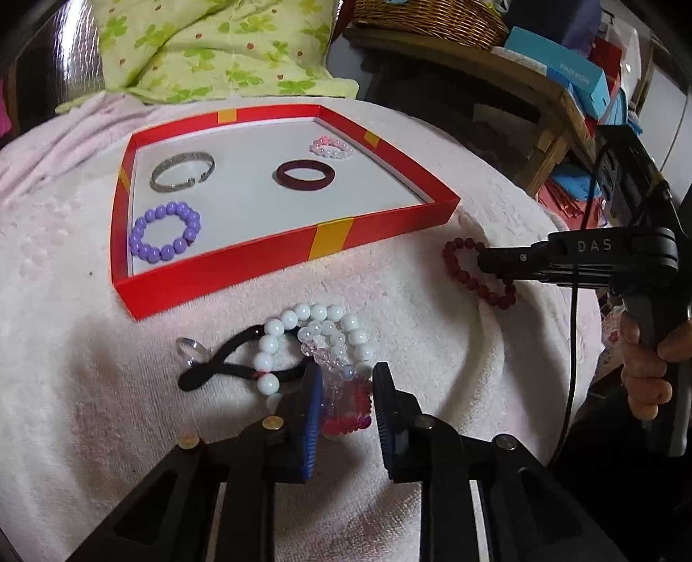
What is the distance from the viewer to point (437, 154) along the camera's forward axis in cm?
41.5

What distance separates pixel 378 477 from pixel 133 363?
0.445 feet

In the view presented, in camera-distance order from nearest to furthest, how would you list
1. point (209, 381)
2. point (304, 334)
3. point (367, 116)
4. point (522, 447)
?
1. point (522, 447)
2. point (209, 381)
3. point (304, 334)
4. point (367, 116)

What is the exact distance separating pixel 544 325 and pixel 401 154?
0.22m

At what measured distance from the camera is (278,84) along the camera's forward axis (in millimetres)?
535

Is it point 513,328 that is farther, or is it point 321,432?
point 513,328

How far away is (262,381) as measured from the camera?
0.373ft

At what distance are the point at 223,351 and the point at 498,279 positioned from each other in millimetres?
204

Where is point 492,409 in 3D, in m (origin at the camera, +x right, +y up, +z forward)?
(0.090, -0.077, 0.136)

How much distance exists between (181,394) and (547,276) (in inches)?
9.33

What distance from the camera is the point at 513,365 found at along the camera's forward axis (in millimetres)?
160

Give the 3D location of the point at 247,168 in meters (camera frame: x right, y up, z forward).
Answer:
(-0.091, 0.107, 0.230)

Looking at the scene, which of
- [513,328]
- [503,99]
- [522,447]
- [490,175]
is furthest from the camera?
[503,99]

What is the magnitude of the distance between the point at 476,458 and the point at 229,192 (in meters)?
0.23

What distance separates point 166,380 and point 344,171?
0.782 ft

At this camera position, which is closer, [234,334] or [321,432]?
[321,432]

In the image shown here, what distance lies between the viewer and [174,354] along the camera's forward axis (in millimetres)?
116

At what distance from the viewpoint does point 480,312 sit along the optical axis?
17.7 cm

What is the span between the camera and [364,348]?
0.454 feet

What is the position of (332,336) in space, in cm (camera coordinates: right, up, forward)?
(-0.7, -2.8, 14.0)

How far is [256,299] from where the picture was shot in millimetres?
147

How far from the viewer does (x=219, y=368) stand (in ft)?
0.38

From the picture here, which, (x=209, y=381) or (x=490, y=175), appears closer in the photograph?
(x=209, y=381)
